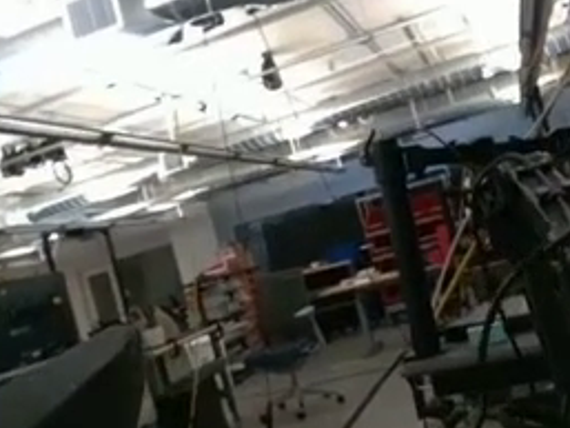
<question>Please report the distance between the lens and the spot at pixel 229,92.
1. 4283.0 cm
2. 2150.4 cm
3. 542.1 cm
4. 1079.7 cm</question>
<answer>3</answer>
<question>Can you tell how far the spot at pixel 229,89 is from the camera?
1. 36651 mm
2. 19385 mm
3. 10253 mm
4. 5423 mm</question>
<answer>4</answer>
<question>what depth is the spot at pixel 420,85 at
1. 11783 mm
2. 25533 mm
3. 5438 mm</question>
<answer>3</answer>
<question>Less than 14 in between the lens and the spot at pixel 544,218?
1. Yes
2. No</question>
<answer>2</answer>
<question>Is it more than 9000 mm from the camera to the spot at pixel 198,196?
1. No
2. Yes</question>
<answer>1</answer>
